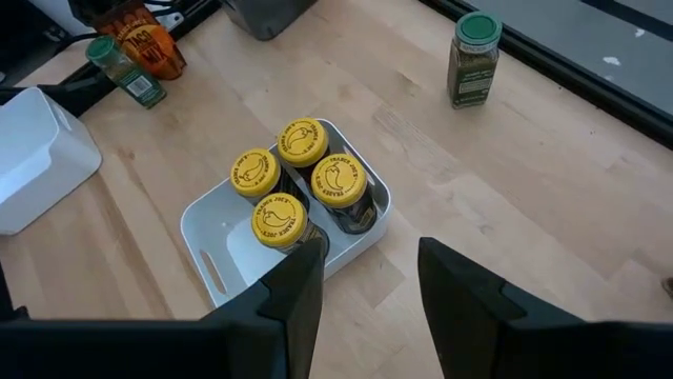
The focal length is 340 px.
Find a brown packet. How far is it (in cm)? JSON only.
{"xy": [129, 22], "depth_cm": 48.0}
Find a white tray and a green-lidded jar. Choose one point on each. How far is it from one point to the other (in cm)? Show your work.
White tray: pixel (218, 235), depth ≈ 41.1 cm
Green-lidded jar: pixel (106, 56), depth ≈ 45.1 cm
Offset in the image plane ≈ 28.6 cm
Depth offset = 45.1 - 41.1 = 4.0 cm
Total distance = √(offset in the image plane² + depth offset²) = √(28.6² + 4.0²) = 28.9 cm
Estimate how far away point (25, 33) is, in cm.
203.4
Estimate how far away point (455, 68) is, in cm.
37.6
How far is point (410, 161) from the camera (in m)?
0.416
